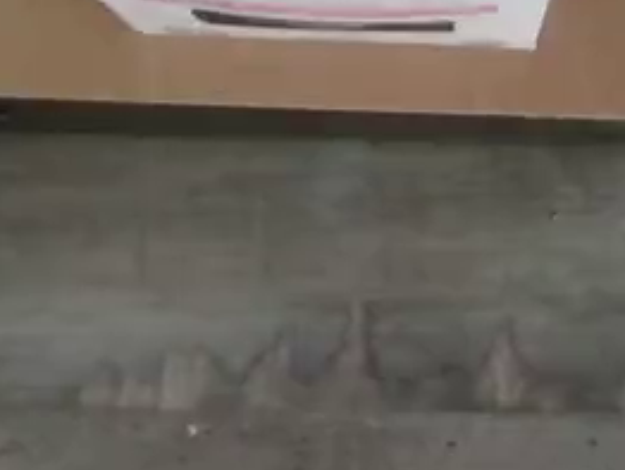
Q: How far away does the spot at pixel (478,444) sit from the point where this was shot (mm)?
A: 489 mm
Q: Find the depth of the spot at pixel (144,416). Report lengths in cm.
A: 50.1 cm
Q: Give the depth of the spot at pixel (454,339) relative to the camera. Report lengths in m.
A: 0.493 m
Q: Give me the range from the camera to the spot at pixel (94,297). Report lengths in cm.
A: 50.6 cm
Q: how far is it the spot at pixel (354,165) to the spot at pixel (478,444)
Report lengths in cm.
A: 10.6 cm
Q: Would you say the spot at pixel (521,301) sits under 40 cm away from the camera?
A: no
